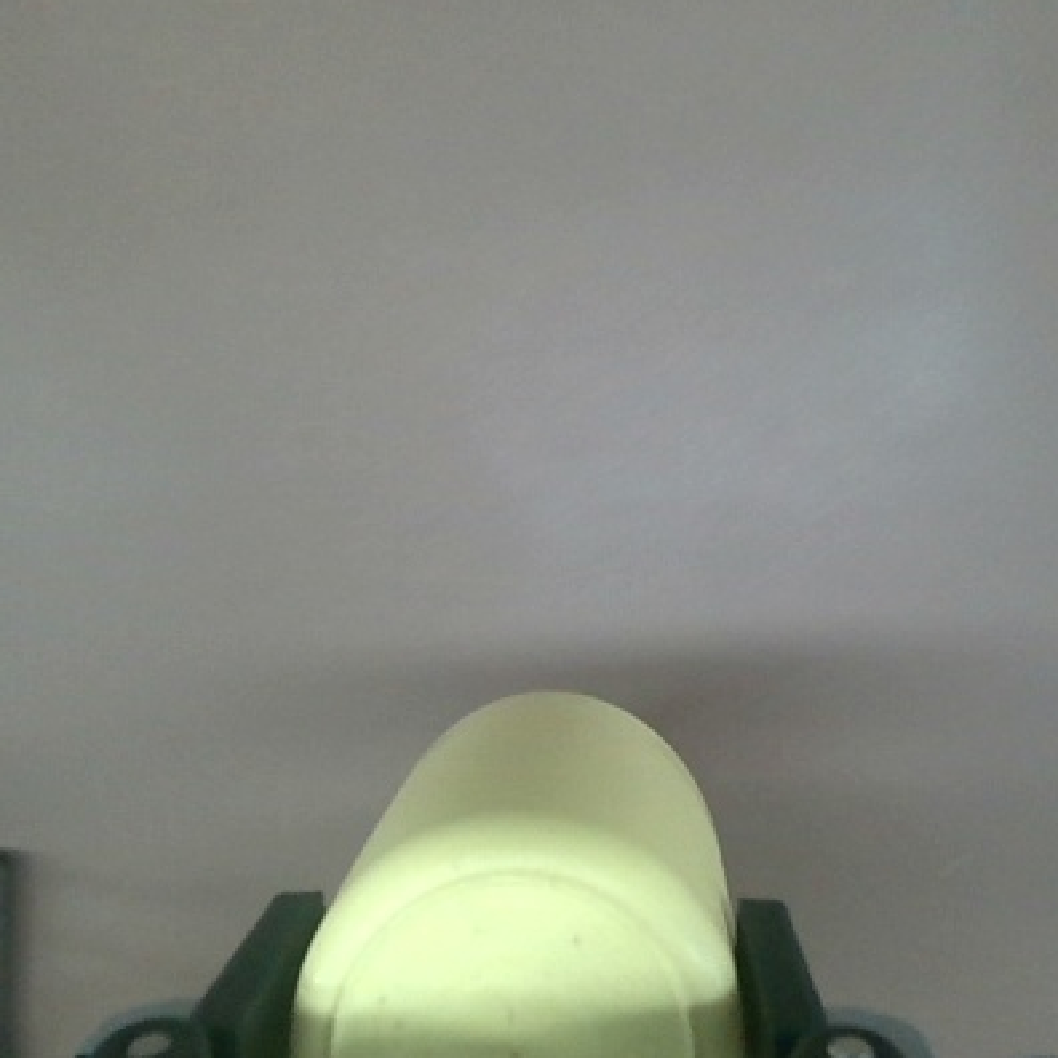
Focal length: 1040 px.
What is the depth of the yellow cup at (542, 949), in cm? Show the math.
Physical span ≈ 5.1 cm
Opposite edges: (311, 949), (730, 949)
Span in pixels = 730 - 311 = 419 px
Distance = focal length * physical span / span in pixels = 1040 * 5.1 / 419 = 12.7 cm
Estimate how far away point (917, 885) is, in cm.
35.0
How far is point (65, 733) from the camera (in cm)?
37.6
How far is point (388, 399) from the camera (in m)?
0.36
